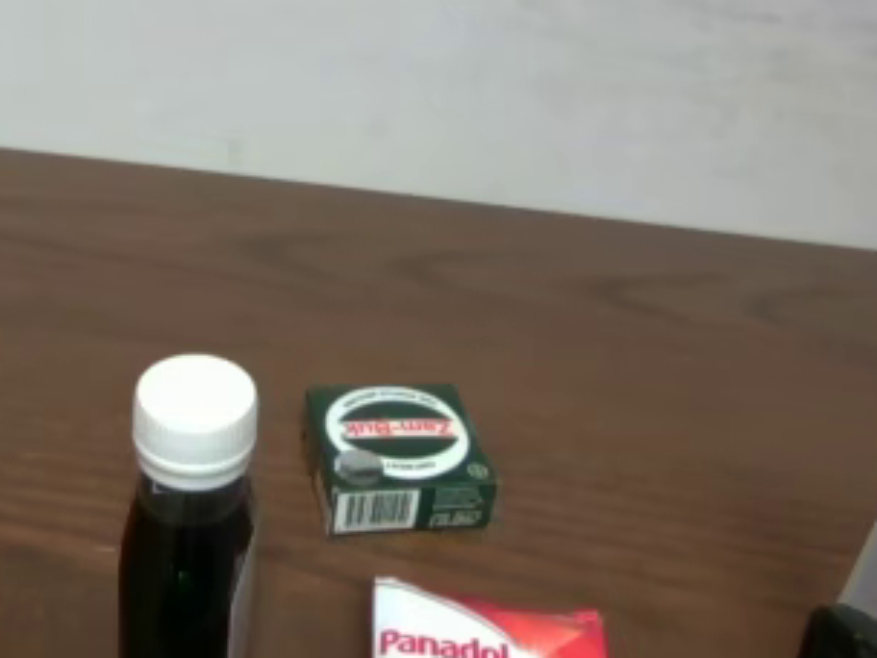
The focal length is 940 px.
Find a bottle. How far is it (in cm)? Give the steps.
Pixel: (188, 541)
Edge pixels: (123, 547), (252, 554)
Size in the image = √((252 - 123)² + (554 - 547)²) = 129 px
Physical size ≈ 3.3 cm
Depth = focal length · physical size / size in the image = 940 · 3.3 / 129 = 24.0 cm
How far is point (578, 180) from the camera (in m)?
0.598
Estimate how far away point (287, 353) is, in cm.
44.6
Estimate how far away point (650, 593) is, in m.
0.338
